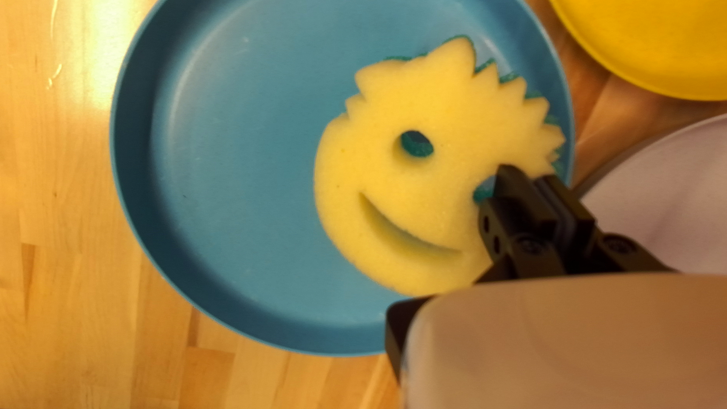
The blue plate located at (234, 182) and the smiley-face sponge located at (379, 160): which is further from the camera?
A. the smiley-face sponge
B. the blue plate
B

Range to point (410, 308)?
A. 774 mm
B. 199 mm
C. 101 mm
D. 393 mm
C

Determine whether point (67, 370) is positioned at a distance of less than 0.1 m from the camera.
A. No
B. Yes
A

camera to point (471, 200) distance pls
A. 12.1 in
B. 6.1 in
B

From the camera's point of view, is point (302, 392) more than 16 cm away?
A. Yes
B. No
A

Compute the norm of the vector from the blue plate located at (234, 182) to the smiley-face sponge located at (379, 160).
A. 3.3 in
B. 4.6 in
B

